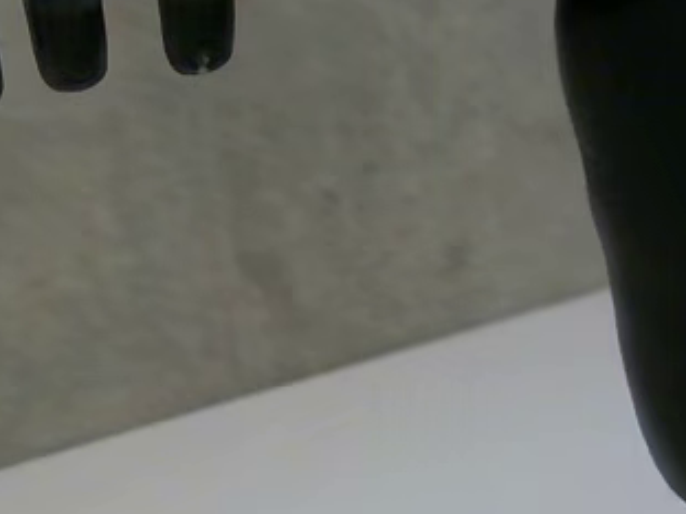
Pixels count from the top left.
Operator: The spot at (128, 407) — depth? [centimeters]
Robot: 69.5 centimeters
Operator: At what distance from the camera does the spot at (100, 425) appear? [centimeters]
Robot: 68.7 centimeters
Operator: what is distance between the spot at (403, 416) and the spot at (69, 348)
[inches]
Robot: 10.6 inches
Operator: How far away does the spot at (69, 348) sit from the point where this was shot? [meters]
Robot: 0.667 meters
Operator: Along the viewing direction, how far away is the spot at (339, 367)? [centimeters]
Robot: 77.1 centimeters
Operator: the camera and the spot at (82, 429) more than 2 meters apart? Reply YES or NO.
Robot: NO
